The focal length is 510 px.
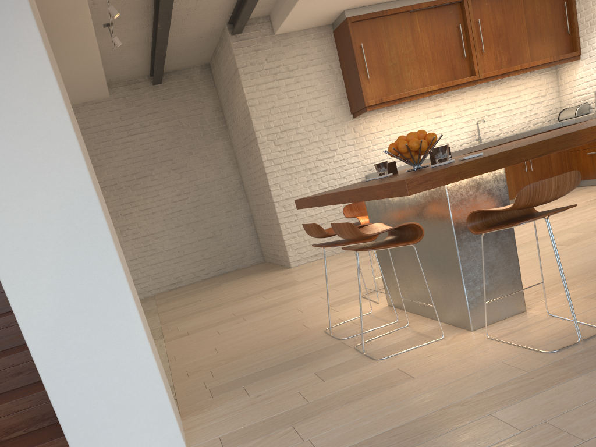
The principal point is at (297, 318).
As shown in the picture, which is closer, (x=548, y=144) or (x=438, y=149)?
(x=548, y=144)

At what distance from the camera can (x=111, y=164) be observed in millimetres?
7335

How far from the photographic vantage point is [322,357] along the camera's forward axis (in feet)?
10.1

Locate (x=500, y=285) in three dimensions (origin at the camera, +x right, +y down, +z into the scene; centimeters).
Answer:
(113, -18, 284)

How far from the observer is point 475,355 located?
2.51 meters

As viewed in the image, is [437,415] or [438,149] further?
[438,149]

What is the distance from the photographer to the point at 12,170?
1918mm

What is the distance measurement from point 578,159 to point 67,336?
7.10 m

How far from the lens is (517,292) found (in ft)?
8.77

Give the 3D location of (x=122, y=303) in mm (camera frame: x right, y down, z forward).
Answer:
(-731, -61, 2112)

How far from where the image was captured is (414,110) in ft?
22.6

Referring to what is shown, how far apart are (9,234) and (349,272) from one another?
3891 millimetres

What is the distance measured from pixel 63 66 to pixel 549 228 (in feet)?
17.6

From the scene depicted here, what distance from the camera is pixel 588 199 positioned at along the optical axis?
5.88 m

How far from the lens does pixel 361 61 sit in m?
6.16

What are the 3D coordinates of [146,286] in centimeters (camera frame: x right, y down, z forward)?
(-232, -49, 776)

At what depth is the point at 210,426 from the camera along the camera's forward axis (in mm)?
2518

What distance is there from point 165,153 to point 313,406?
20.3 feet

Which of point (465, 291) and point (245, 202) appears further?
point (245, 202)

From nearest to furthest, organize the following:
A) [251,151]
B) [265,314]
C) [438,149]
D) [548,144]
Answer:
[548,144], [438,149], [265,314], [251,151]

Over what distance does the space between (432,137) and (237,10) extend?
152 inches

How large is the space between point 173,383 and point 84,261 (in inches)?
58.1

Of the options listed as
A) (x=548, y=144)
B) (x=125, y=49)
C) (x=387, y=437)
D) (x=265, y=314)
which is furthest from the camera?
(x=125, y=49)
